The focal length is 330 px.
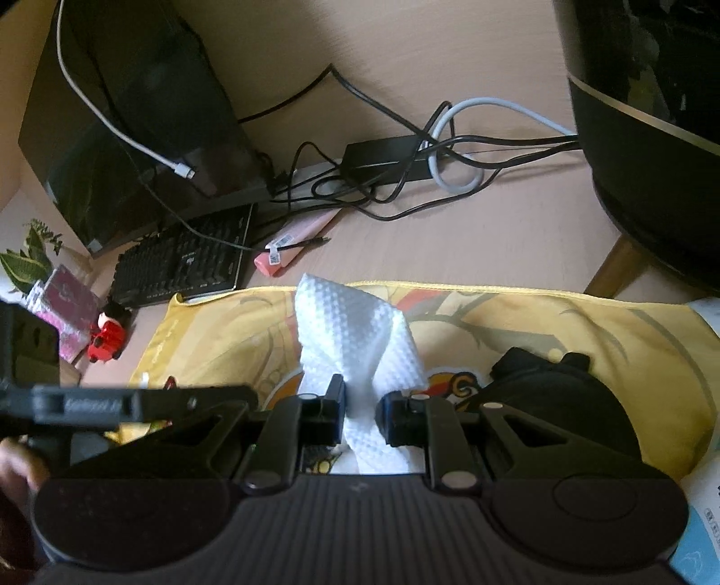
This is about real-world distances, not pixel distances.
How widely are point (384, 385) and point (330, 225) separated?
0.959ft

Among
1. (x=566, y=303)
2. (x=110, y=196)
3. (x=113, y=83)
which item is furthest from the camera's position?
(x=110, y=196)

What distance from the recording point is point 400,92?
0.328 metres

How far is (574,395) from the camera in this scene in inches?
5.96

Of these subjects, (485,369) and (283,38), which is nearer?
(485,369)

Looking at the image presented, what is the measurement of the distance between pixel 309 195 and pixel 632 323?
1.250ft

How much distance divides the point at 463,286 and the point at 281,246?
201 mm

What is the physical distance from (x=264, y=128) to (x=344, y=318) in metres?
0.396

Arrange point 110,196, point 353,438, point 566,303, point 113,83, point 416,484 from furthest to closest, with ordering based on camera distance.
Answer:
point 110,196 → point 113,83 → point 566,303 → point 353,438 → point 416,484

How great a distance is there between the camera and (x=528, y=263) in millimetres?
246

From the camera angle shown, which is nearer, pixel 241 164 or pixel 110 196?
pixel 241 164

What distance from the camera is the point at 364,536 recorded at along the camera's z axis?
0.041 metres

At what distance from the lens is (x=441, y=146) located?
268mm

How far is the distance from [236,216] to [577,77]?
40.3cm

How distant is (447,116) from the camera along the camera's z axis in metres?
0.265

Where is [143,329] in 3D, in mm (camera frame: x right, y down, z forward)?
(-349, 42, 458)

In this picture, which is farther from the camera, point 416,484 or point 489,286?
point 489,286

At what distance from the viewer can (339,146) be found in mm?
417

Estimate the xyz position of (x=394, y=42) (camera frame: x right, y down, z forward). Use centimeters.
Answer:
(3.6, -27.7, 27.6)

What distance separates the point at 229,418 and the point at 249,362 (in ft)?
0.790

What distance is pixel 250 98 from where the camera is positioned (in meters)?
0.374

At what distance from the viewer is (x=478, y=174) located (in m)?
0.328

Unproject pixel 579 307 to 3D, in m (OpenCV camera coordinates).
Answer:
(0.153, 0.003, 0.198)
